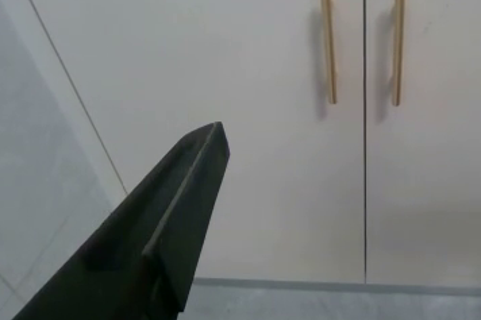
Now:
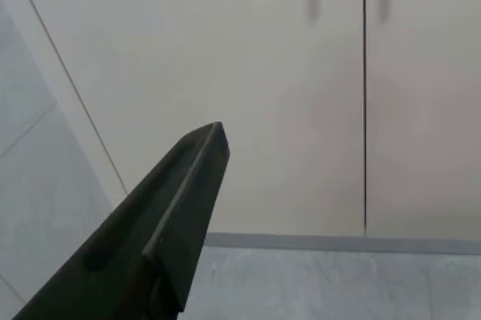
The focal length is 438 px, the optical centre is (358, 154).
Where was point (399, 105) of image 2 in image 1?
[394, 182]
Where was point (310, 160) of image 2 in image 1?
[316, 222]
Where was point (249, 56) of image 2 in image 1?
[265, 144]
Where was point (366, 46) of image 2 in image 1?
[366, 138]
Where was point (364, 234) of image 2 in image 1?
[364, 279]
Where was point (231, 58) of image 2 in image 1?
[250, 146]
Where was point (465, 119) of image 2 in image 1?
[452, 193]
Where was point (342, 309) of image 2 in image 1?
out of view
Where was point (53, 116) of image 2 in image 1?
[93, 189]
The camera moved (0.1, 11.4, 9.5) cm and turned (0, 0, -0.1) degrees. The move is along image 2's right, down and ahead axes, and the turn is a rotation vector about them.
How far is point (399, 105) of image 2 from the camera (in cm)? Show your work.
In image 1: (394, 182)
Lens distortion: small
Without the rotation = (394, 182) rotated by (0, 0, 0.1) degrees = (394, 182)
Shift in y = 182 - 105 = 77 px
Pixels from centre = 182 - 154 = 28 px
Depth = (focal length × move down - pixels from centre × move ahead) / shift = (438 × 11.4 - 28 × 9.5) / 77 = (4993.2 - 266) / 77 = 4727.2 / 77 = 61.4 cm
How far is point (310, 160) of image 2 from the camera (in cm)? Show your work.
In image 1: (316, 222)
Lens distortion: small
Without the rotation = (316, 222) rotated by (0, 0, 0.1) degrees = (316, 222)
Shift in y = 222 - 160 = 62 px
Pixels from centre = 222 - 154 = 68 px
Depth = (focal length × move down - pixels from centre × move ahead) / shift = (438 × 11.4 - 68 × 9.5) / 62 = (4993.2 - 646) / 62 = 4347.2 / 62 = 70.1 cm
